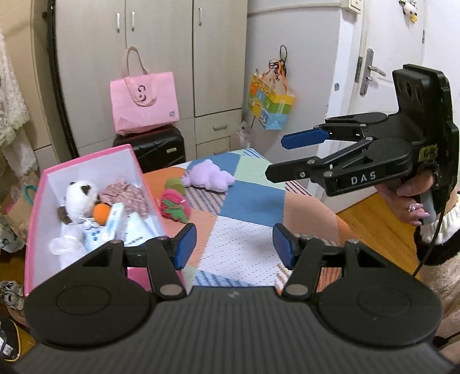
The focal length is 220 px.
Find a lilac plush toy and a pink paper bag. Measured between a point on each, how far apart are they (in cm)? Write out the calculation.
Lilac plush toy: at (206, 175), depth ≈ 46.4 cm
Pink paper bag: at (144, 101), depth ≈ 91.0 cm
Gap across the image ≈ 50.2 cm
Depth gap = 91.0 - 46.4 = 44.6 cm
Total distance = √(gap across the image² + depth gap²) = √(50.2² + 44.6²) = 67.2 cm
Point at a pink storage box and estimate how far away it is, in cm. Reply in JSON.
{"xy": [99, 168], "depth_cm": 38.9}
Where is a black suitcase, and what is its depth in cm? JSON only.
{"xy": [158, 148], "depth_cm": 96.0}
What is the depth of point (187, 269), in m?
0.313
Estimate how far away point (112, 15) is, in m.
0.669
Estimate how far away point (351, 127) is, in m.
0.206
